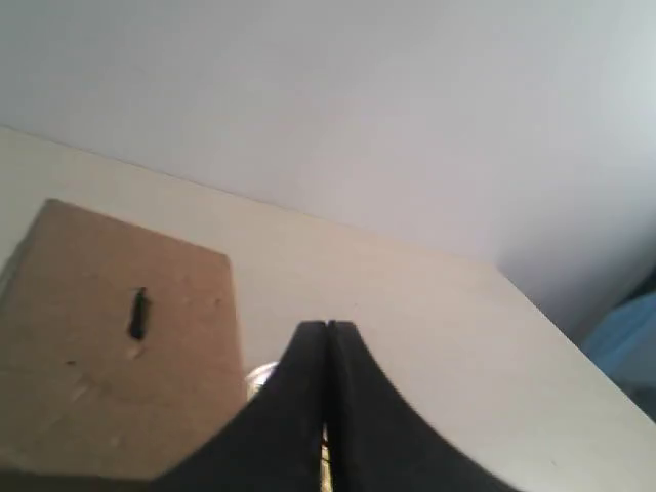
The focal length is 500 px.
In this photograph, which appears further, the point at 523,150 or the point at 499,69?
the point at 523,150

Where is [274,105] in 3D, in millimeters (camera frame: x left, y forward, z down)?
(73, 709, -166)

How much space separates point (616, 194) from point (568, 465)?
2.392 feet

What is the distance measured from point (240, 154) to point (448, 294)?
0.429m

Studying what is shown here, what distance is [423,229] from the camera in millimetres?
977

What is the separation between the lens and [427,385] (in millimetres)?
600

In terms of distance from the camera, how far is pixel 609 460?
0.665 meters

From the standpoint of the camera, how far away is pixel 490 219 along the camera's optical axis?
3.378 feet

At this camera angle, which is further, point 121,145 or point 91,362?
point 121,145

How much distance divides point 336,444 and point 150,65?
622 millimetres

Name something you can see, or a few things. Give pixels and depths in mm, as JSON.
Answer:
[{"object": "box", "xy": [114, 339], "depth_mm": 269}]

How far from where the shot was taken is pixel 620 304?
4.589 feet

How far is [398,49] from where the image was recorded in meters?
0.725

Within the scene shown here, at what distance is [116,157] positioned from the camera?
0.671 metres

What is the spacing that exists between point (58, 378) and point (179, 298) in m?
0.096

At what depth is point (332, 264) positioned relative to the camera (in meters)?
0.744

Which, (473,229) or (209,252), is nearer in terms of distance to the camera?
(209,252)

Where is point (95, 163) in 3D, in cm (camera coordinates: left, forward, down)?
(28.9, 63.9, -7.5)
